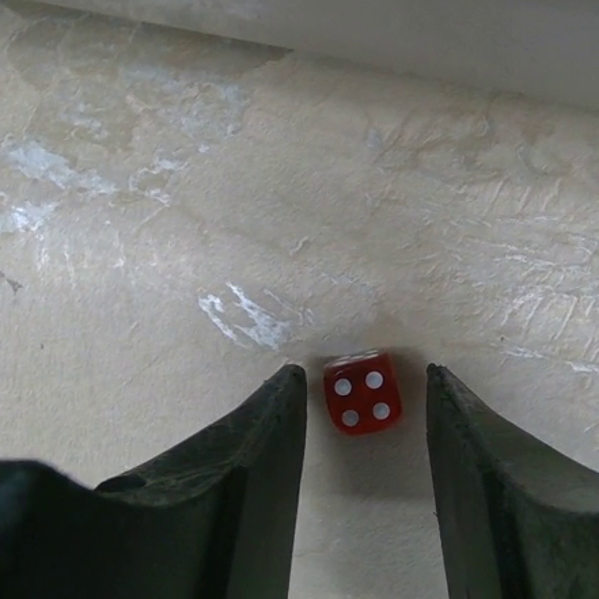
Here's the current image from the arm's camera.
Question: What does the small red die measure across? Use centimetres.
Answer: Roughly 1.9 centimeters.

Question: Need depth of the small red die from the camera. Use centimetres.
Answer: Looks like 14.9 centimeters.

